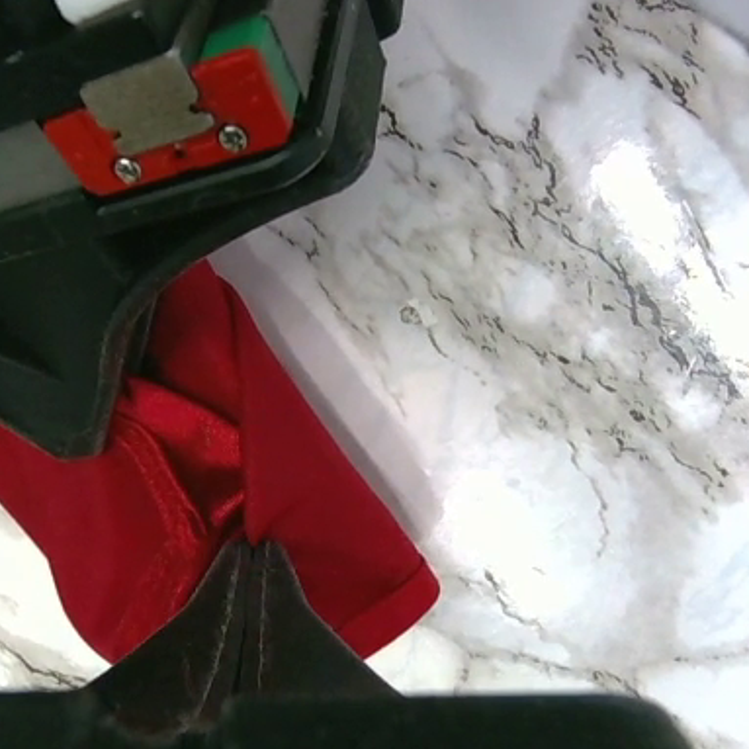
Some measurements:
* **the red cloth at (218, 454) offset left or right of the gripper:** left 0.8 cm
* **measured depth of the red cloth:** 15.9 cm
